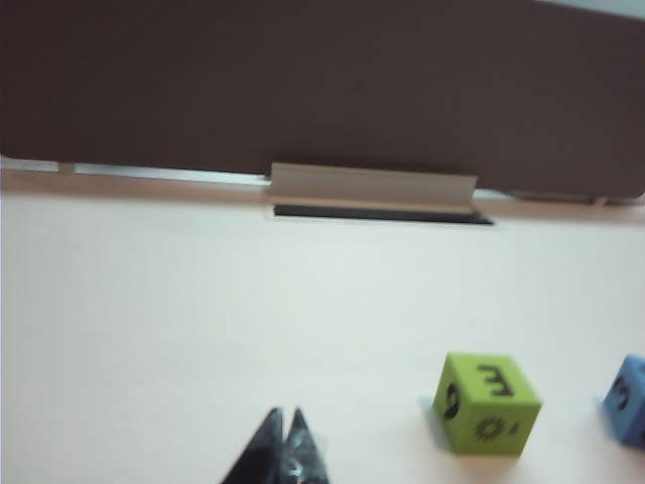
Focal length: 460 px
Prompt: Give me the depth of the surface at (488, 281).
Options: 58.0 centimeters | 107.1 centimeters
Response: 58.0 centimeters

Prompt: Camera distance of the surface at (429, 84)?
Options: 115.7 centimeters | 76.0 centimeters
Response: 76.0 centimeters

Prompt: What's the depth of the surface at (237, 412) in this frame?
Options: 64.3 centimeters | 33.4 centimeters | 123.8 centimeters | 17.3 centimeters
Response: 33.4 centimeters

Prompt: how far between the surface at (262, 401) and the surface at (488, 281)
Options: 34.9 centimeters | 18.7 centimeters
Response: 34.9 centimeters

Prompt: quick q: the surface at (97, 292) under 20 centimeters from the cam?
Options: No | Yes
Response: No

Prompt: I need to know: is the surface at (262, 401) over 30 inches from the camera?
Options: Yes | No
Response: No

